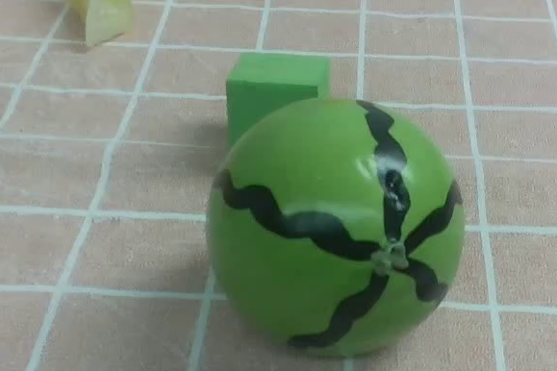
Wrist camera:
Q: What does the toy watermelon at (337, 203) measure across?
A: roughly 74 mm
